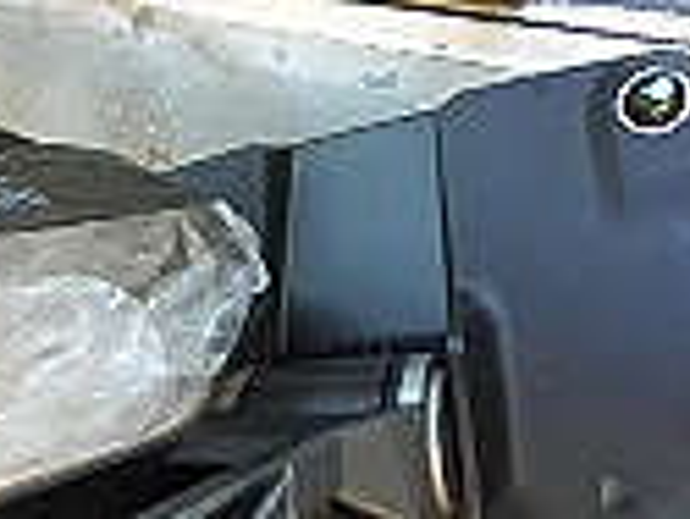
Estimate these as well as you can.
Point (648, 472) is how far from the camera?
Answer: Around 0.333 meters
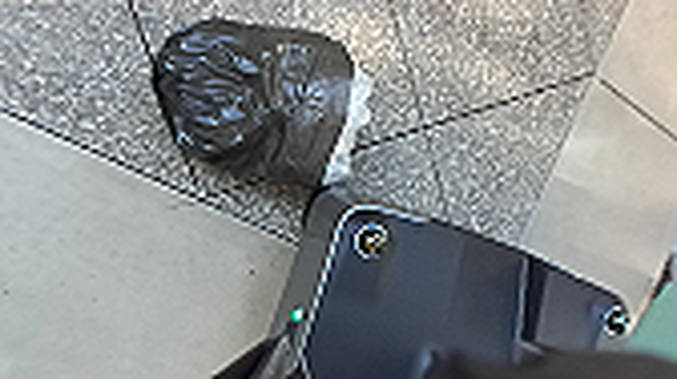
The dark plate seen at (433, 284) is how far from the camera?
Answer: Around 0.635 meters
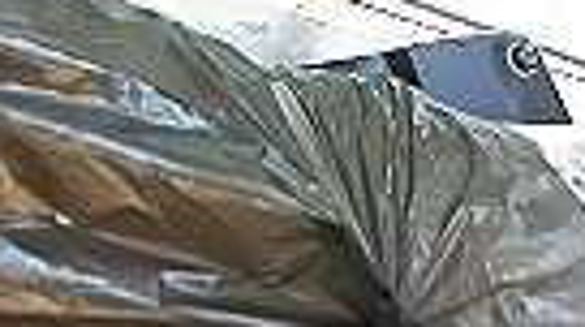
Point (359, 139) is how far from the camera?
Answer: Around 0.149 meters
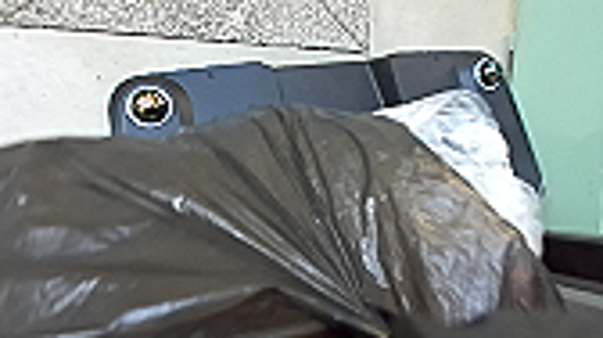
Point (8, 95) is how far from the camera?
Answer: Around 0.611 meters
